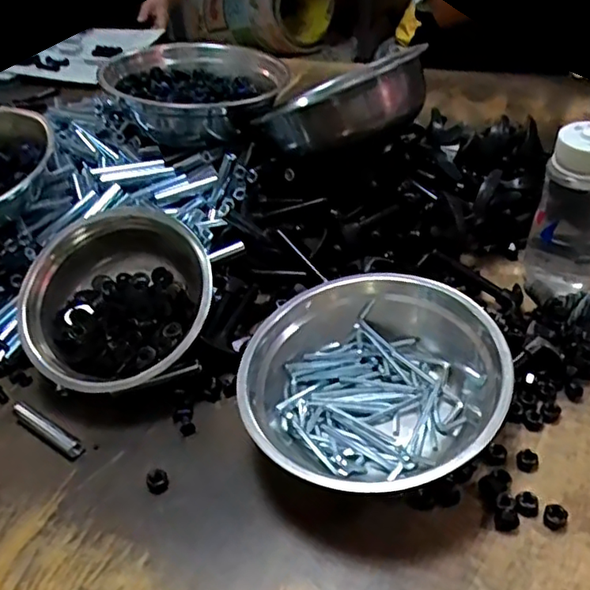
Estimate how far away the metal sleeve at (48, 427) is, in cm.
55.2
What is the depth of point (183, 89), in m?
0.79
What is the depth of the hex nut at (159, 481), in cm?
50.0
